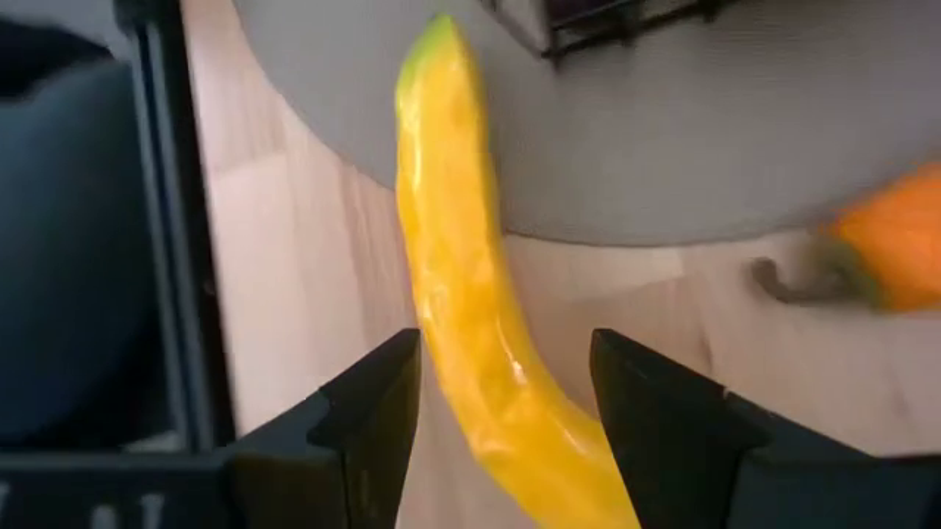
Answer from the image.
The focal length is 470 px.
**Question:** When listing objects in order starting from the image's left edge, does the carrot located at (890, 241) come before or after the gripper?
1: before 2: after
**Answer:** 2: after

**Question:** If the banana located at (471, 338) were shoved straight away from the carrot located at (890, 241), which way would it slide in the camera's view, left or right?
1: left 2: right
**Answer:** 1: left

